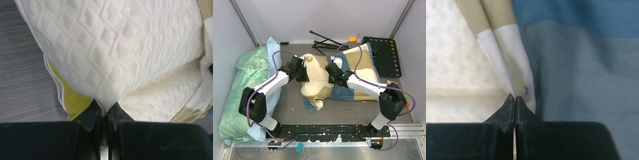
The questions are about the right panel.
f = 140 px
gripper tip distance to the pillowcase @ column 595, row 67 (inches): 4
